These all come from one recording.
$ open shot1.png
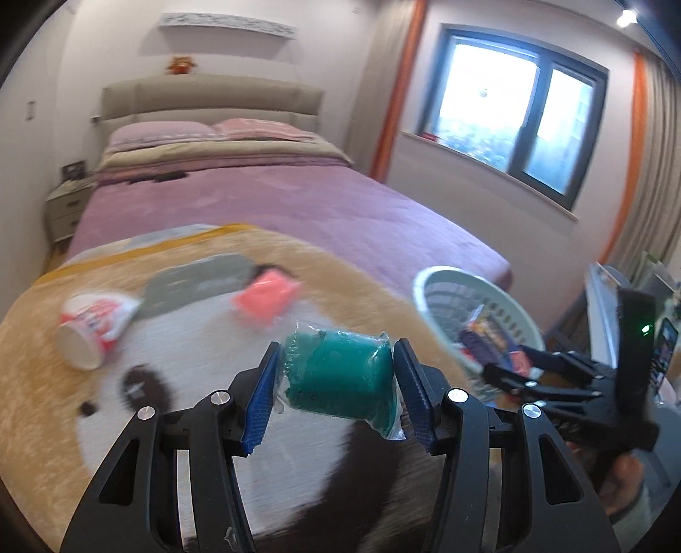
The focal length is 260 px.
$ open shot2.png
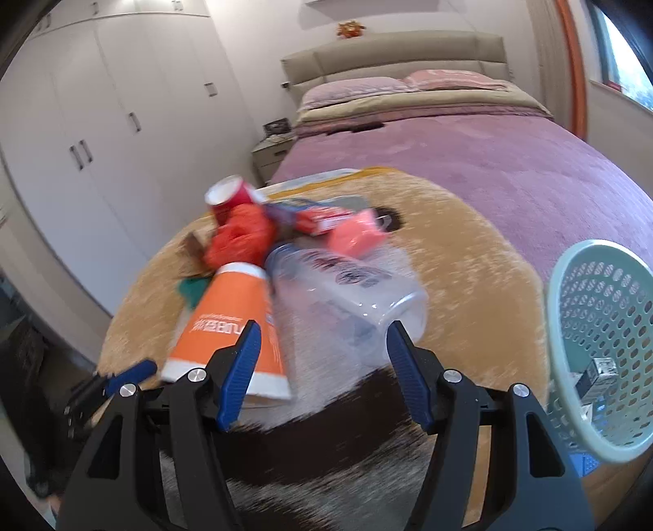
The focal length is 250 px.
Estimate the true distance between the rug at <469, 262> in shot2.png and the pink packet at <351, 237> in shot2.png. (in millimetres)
115 mm
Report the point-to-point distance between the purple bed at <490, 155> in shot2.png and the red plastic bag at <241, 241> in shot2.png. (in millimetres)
911 mm
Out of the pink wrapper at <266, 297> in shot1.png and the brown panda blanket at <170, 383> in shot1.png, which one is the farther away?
the pink wrapper
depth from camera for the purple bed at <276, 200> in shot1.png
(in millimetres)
1007 mm
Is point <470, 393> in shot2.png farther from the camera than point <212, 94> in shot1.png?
nope
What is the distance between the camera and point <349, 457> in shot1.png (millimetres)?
156 mm
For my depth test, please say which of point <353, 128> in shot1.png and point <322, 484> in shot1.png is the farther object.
point <353, 128> in shot1.png
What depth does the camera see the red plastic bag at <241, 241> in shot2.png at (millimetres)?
237 mm
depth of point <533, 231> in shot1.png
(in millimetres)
1470 mm
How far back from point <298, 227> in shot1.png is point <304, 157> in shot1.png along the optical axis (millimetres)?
753 mm
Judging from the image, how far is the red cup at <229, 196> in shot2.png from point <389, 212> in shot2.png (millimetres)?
192 mm
